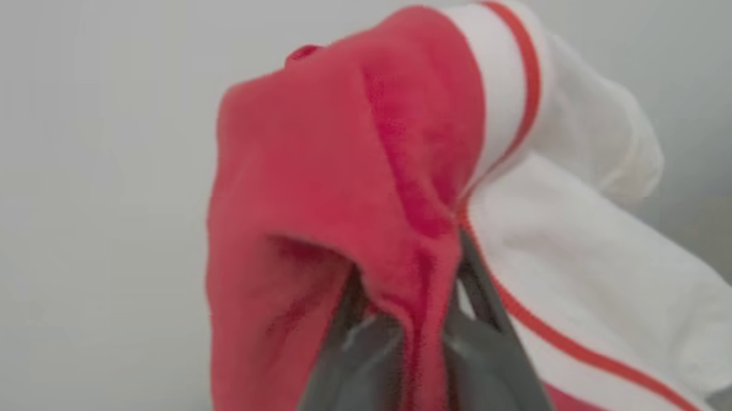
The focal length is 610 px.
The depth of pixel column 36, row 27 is 40.7 cm.
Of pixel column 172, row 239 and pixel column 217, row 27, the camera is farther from pixel column 172, row 239.
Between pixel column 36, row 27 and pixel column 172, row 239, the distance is 20.3 cm.
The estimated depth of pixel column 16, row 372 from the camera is 57.8 cm.
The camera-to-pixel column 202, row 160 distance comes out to 49.7 cm.
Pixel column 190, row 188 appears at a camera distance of 50.9 cm.
